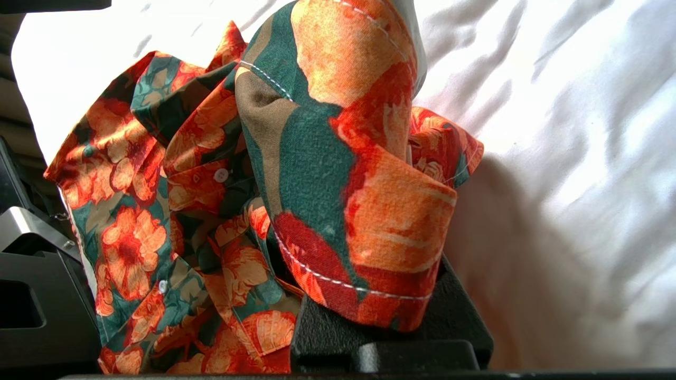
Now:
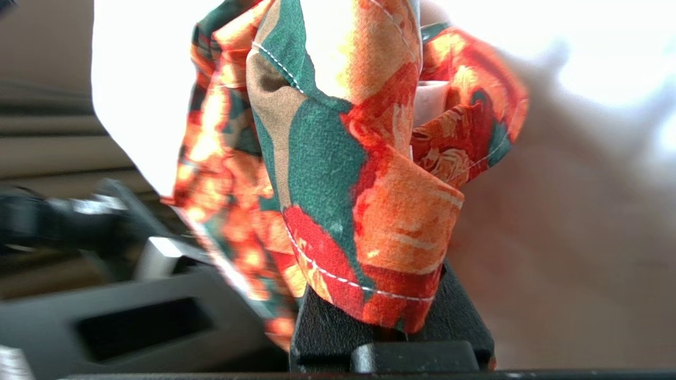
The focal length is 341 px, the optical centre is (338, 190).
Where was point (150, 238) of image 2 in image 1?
[12, 207]
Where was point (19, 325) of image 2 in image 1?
out of view
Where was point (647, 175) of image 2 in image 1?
[488, 281]
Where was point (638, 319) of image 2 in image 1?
out of view
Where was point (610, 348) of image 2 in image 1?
out of view
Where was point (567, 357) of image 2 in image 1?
out of view
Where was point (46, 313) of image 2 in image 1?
out of view
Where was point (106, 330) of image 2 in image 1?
out of view
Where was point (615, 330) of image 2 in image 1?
out of view
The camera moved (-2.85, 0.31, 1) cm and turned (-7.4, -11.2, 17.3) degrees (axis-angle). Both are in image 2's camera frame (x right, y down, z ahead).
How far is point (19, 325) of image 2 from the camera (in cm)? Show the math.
In image 1: out of view, so can't triangulate
Estimated depth ≈ 29.1 cm
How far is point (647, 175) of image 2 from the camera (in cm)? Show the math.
In image 1: (488, 281)
Lens distortion: small
Corrected for the turn = (488, 281) rotated by (7.4, 11.2, -17.3) degrees = (588, 180)
Disparity in x = 588 − 647 = -59 px
Pixels from centre = 588 − 338 = 250 px
Depth = (focal length × move right − pixels from centre × move ahead) ÷ disparity = (341 × (-2.85) − 250 × 1) ÷ (-59) = (-971.85 − 250) ÷ (-59) = -1221.85 ÷ (-59) = 20.7 cm
